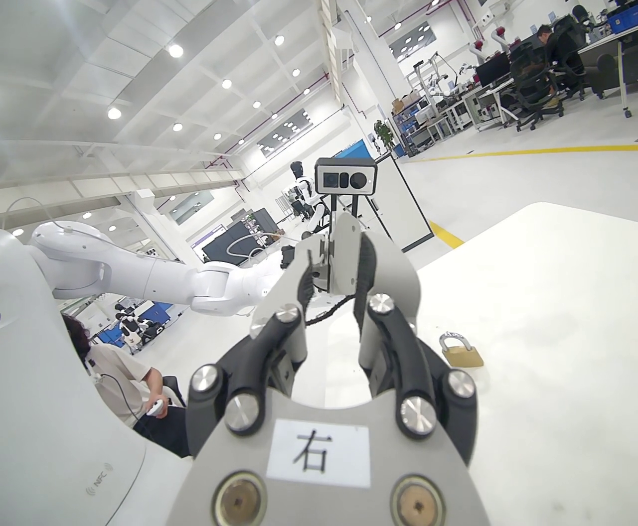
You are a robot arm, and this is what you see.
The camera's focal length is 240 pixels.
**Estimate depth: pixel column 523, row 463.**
Pixel column 523, row 463 is at a depth of 0.21 meters.

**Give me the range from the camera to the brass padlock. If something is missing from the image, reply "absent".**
From where the picture was taken, the brass padlock is about 0.32 meters away.

